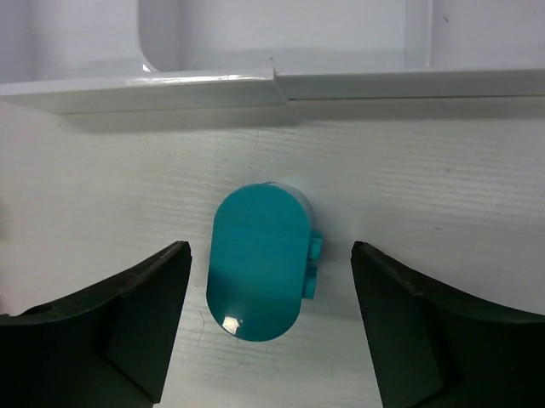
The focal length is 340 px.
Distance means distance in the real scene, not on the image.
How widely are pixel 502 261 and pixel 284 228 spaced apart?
0.097 meters

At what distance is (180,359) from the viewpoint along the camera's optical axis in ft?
0.566

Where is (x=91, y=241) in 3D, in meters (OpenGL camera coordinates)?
(-0.094, -0.021, -0.175)

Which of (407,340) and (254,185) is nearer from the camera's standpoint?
(407,340)

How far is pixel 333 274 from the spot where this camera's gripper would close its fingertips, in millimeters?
33

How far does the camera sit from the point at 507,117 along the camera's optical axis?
0.138 metres

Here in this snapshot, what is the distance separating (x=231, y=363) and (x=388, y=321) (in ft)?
0.320

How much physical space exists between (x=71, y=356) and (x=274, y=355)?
11.7cm

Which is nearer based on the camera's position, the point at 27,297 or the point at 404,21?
the point at 404,21

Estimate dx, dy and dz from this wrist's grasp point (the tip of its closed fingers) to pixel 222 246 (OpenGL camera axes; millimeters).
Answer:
(-18, 4, 17)

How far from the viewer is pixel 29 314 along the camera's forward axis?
7.4 centimetres

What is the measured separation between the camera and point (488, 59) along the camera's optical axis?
136mm

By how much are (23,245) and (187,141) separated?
112 millimetres

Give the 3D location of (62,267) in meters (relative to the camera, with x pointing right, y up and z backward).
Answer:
(-0.112, -0.035, -0.180)

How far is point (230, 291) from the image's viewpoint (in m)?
0.133

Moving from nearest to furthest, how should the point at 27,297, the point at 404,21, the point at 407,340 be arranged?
the point at 407,340
the point at 404,21
the point at 27,297

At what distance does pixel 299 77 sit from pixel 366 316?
0.298 feet

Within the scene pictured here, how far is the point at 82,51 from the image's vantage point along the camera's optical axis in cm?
16.5

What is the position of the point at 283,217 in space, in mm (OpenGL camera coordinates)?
(5, -6, -127)

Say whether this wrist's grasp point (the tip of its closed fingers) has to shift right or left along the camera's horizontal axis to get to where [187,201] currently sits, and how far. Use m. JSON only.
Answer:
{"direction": "left", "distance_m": 0.040}

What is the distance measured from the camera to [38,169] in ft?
0.580

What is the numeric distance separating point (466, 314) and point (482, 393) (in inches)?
0.55

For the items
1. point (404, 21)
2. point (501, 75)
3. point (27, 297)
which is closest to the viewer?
point (501, 75)

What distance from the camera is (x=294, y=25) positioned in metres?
0.147

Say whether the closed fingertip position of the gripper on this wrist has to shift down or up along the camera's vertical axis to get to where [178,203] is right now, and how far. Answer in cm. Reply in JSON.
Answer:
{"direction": "up", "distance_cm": 2.0}

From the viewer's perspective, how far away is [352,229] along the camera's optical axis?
5.99 inches
